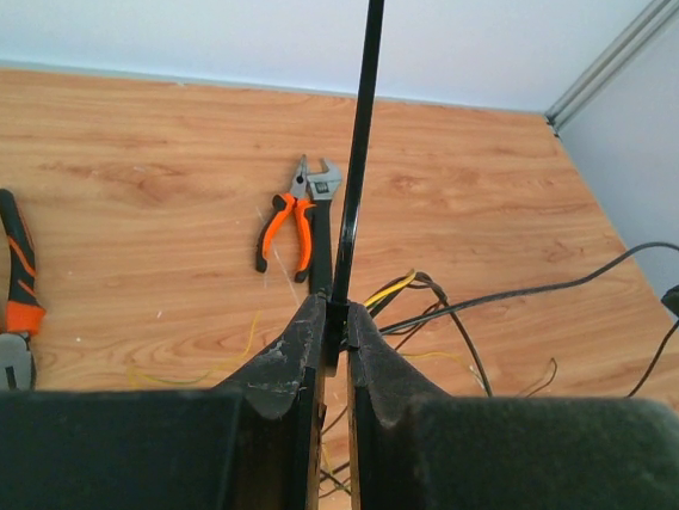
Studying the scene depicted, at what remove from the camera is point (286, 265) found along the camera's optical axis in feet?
1.557

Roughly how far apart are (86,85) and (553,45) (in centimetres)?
66.5

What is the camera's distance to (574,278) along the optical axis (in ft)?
2.072

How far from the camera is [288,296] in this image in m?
0.457

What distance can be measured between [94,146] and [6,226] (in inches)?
5.08

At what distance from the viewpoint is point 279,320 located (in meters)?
0.440

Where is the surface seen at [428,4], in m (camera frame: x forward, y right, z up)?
(0.588, 0.114, 0.319)

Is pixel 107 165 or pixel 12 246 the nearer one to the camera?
pixel 12 246

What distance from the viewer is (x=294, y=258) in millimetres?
482

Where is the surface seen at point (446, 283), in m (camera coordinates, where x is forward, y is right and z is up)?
(0.543, 0.125, -0.033)

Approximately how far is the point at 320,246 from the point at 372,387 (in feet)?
1.361

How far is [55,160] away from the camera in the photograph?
0.441 meters

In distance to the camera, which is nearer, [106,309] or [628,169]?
[106,309]

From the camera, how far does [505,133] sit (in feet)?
2.488

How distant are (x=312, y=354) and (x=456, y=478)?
0.229 ft

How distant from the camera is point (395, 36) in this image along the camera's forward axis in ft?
2.027

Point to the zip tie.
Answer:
[359, 141]
